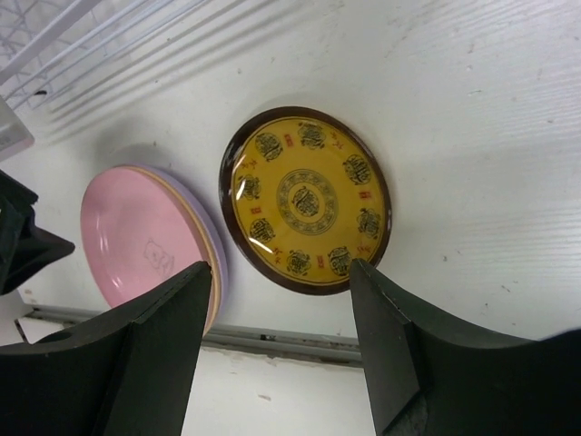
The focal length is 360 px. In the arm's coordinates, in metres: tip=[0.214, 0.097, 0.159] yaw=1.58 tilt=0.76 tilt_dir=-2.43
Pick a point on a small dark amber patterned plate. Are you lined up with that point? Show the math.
Small dark amber patterned plate: at (305, 197)
Spot straight below the gripper: (377, 198)
Gap right in the image ≈ -0.059 m
Gap up in the image ≈ -0.007 m
Image right, in the arm's axes = (cos(yaw), sin(yaw)) = (cos(1.58), sin(1.58)) = (-0.009, 1.000)
Image up, in the arm's axes = (-sin(yaw), cos(yaw)) = (-1.000, -0.009)
Move = gap right × image right + gap up × image up = -0.059 × (-0.009, 1.000) + (-0.007) × (-1.000, -0.009) = (0.008, -0.059) m
New position = tip + move = (0.214, 0.097) + (0.008, -0.059) = (0.222, 0.038) m
Length of the move = √(0.008² + (-0.059)²) = 0.060 m
Lined up (within 0.02 m)? 0.060 ≥ 0.02, so no
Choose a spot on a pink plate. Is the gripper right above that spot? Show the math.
Pink plate: at (142, 238)
Spot straight below the gripper: (377, 198)
Gap right in the image ≈ -0.253 m
Gap up in the image ≈ -0.074 m
Image right, in the arm's axes = (cos(yaw), sin(yaw)) = (cos(1.58), sin(1.58)) = (-0.009, 1.000)
Image up, in the arm's axes = (-sin(yaw), cos(yaw)) = (-1.000, -0.009)
Move = gap right × image right + gap up × image up = -0.253 × (-0.009, 1.000) + (-0.074) × (-1.000, -0.009) = (0.076, -0.252) m
New position = tip + move = (0.214, 0.097) + (0.076, -0.252) = (0.290, -0.155) m
Length of the move = √(0.076² + (-0.252)²) = 0.263 m
Lined up (within 0.02 m)? 0.263 ≥ 0.02, so no
